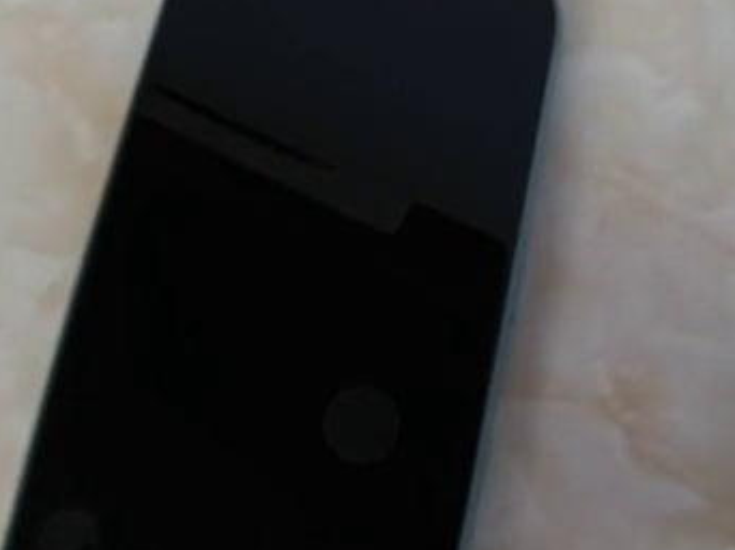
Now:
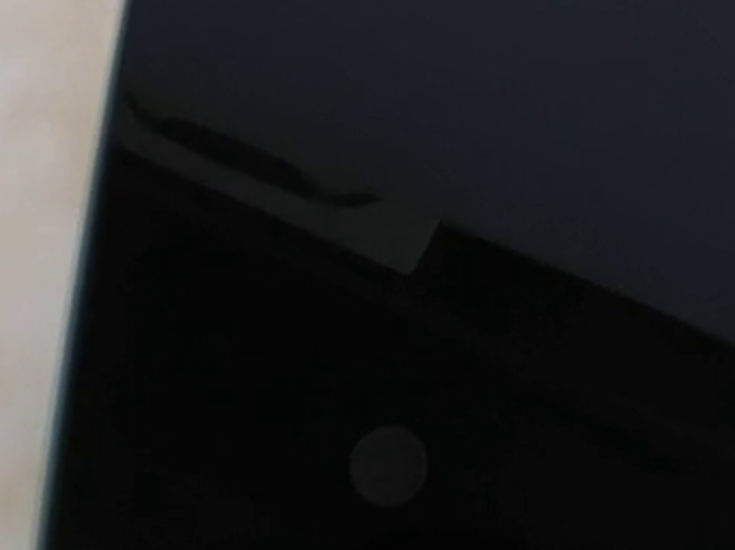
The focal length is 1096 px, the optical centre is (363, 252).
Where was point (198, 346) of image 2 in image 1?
[157, 470]
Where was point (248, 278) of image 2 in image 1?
[190, 426]
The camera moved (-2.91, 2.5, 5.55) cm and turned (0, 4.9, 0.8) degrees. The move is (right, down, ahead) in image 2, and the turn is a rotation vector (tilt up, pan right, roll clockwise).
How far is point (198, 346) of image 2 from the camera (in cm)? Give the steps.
Match in image 1: (157, 470)
Lens distortion: small
With the camera's turn undone = (157, 470) rotated by (0, -4.9, -0.8) degrees = (61, 478)
Parallax in x = 61 - 198 = -137 px
Pixels from centre = 61 - 363 = -302 px
Depth = (focal length * move right - pixels from centre * move ahead) / parallax = (1096 * (-2.91) - (-302) * 5.55) / (-137) = (-3189.36 - (-1676.1)) / (-137) = -1513.26 / (-137) = 11.0 cm
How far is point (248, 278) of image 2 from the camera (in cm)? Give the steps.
Match in image 1: (190, 426)
Lens distortion: small
With the camera's turn undone = (190, 426) rotated by (0, -4.9, -0.8) degrees = (95, 432)
Parallax in y = 432 - 278 = 154 px
Pixels from centre = 432 - 252 = 180 px
Depth = (focal length * move down - pixels from centre * move ahead) / parallax = (1096 * 2.5 - 180 * 5.55) / 154 = (2740 - 999) / 154 = 1741 / 154 = 11.3 cm
